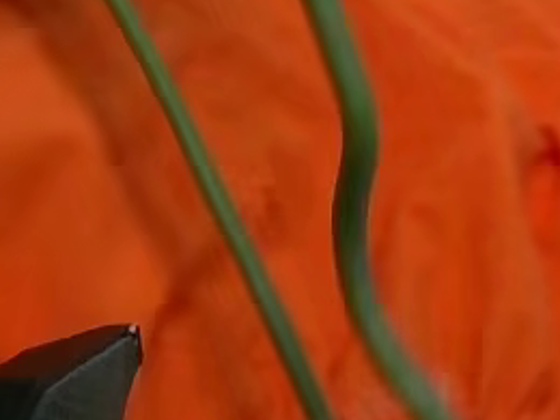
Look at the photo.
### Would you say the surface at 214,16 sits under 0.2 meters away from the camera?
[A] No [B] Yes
A

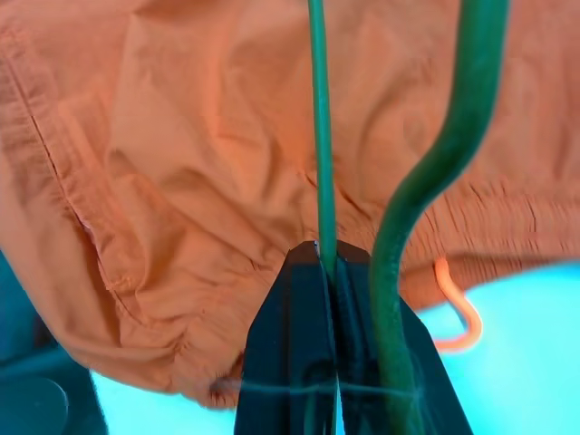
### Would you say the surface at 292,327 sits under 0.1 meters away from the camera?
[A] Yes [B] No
A

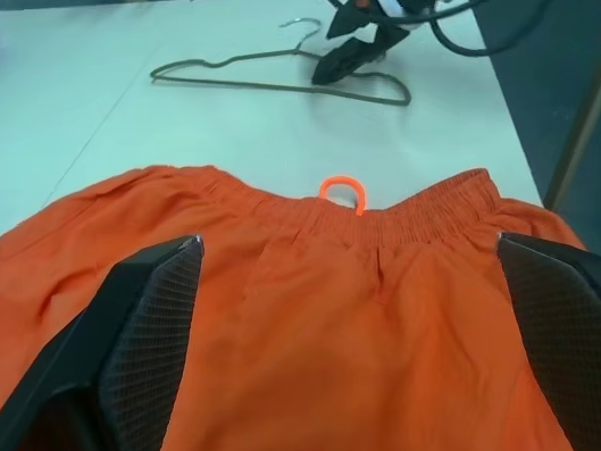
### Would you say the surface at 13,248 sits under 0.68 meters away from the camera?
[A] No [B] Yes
B

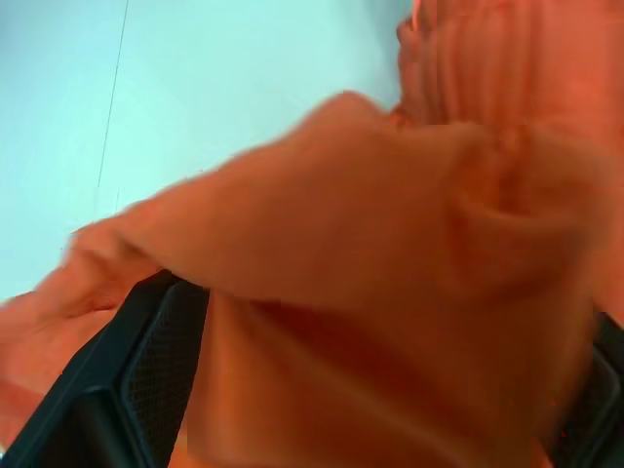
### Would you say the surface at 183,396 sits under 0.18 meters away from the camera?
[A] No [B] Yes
B

